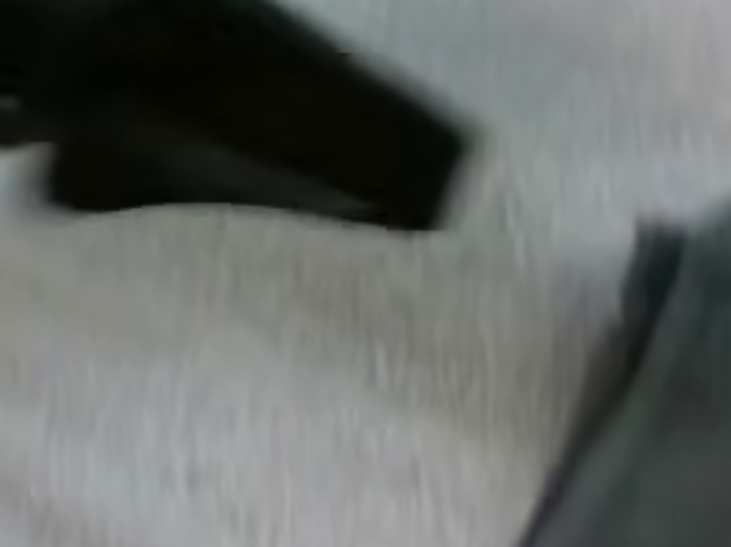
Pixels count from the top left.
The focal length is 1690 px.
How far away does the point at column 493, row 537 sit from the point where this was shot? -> 44.1 cm
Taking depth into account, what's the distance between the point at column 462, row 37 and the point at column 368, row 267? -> 8.6 cm
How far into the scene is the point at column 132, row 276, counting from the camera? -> 52.9 cm
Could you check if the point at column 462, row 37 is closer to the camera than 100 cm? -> yes
